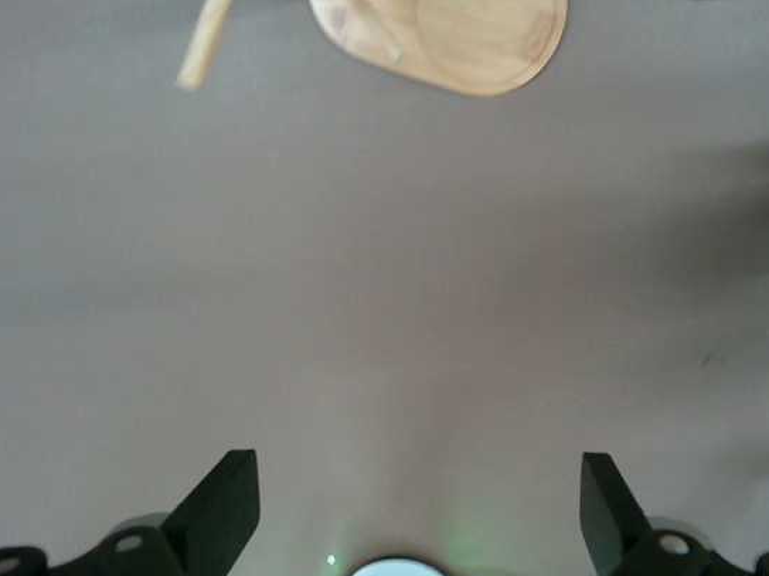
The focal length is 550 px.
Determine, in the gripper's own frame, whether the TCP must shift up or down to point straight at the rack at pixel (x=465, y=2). Move up.
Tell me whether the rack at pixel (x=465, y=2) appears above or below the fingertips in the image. The rack at pixel (x=465, y=2) appears above the fingertips in the image.
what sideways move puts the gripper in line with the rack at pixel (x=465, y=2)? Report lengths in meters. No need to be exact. Just about 0.02 meters right.
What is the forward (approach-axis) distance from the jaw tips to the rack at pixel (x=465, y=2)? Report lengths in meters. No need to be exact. 0.32 meters from the fingertips.
